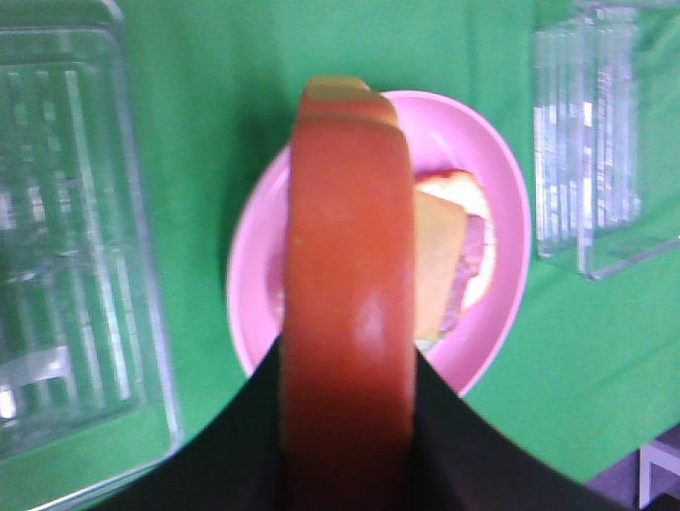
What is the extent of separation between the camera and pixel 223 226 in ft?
0.924

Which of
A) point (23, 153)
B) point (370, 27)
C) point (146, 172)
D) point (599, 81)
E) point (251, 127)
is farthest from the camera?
point (599, 81)

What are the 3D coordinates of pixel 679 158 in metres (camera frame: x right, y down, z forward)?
(0.308, -0.088, 0.480)

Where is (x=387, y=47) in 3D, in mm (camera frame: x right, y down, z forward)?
(29, -126, 313)

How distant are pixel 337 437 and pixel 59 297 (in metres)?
0.215

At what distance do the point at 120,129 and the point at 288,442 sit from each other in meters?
0.215

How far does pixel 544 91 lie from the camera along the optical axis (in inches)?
14.96

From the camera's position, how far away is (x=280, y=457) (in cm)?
7.9

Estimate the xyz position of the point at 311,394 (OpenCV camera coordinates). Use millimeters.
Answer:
(-4, 20, 75)

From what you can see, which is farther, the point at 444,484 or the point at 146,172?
the point at 146,172

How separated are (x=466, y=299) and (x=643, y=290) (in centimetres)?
24.7

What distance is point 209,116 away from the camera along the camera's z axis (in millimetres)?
268

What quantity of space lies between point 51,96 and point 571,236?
0.361 metres

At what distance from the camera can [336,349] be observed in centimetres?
7.4

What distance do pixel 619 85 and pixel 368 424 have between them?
443 mm

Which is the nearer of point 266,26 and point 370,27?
point 266,26

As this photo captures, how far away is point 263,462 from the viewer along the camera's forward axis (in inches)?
2.83

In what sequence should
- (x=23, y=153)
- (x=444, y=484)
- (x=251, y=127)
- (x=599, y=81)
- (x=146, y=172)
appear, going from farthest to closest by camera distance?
(x=599, y=81) → (x=251, y=127) → (x=146, y=172) → (x=23, y=153) → (x=444, y=484)

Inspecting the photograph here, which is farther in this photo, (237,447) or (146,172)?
(146,172)

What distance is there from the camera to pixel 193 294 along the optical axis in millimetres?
280

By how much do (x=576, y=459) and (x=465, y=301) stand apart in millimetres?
244

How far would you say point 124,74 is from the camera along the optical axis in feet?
0.802

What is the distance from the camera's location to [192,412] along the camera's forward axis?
0.291 metres
